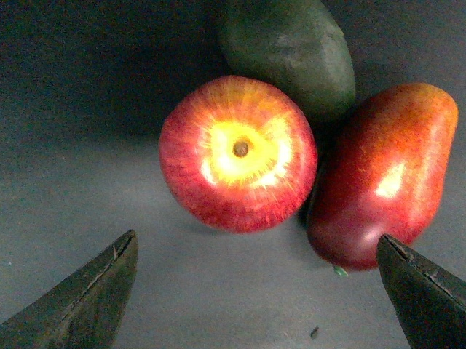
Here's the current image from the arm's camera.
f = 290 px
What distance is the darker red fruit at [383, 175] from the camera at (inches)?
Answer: It's roughly 5.6in from the lens.
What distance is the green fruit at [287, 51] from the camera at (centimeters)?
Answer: Somewhere near 13.7cm.
